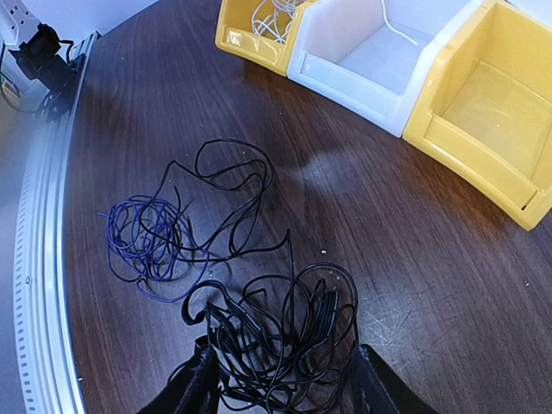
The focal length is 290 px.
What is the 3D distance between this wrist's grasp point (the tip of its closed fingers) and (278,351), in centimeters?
10.5

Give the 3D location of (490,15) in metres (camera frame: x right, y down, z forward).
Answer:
(0.191, -0.172, 0.179)

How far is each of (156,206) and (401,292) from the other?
224 millimetres

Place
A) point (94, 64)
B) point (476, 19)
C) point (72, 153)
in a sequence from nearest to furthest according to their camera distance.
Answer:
point (476, 19) < point (72, 153) < point (94, 64)

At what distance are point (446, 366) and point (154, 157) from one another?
1.060 feet

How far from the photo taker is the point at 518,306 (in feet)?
0.51

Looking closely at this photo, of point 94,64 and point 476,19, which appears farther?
point 94,64

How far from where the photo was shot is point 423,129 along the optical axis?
0.18 meters

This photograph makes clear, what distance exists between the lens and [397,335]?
0.570ft

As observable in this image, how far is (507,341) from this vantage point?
0.15 meters

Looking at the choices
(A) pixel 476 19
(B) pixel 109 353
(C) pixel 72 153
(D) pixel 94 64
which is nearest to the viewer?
(A) pixel 476 19

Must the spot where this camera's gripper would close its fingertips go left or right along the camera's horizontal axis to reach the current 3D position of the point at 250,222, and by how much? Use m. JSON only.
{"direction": "left", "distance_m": 0.025}

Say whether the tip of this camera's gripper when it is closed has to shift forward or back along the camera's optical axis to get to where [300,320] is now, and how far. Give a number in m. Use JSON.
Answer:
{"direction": "forward", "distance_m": 0.102}

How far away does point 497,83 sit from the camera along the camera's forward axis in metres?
0.23

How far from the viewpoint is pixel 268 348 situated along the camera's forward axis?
6.63 inches

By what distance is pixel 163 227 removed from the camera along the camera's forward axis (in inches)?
9.89

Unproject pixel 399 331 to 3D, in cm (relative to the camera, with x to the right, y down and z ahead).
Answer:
(8.1, 8.5, 17.4)

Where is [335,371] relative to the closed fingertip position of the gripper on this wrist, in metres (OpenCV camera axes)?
(0.035, 0.056, 0.080)

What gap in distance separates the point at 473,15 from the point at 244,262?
0.28 metres

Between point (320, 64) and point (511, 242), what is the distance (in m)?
0.21

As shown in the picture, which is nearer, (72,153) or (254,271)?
(254,271)

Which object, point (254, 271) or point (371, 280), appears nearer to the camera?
point (371, 280)

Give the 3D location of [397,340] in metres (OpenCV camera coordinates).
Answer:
(0.079, 0.091, 0.172)

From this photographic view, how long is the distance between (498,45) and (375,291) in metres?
0.27

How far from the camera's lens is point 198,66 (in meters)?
0.34

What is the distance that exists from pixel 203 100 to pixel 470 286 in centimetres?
31.3

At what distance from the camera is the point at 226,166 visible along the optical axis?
26.2cm
